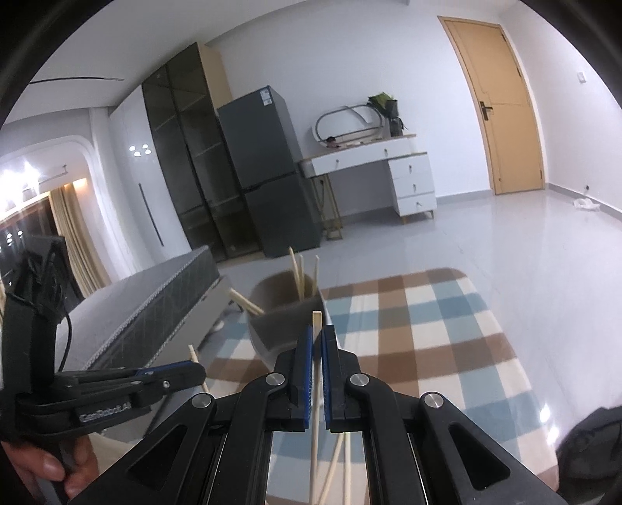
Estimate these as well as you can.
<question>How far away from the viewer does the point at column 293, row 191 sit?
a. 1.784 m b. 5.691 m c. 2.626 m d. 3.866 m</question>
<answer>a.</answer>
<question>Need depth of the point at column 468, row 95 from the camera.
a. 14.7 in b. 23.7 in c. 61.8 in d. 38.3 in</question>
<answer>c.</answer>
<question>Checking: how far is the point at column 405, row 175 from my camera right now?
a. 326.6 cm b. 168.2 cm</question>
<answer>b.</answer>
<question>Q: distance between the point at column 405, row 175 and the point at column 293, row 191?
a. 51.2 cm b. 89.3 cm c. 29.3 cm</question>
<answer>b.</answer>
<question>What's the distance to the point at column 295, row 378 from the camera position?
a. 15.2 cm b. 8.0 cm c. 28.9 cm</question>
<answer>b.</answer>
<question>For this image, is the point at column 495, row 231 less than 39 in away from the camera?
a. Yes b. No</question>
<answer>b.</answer>
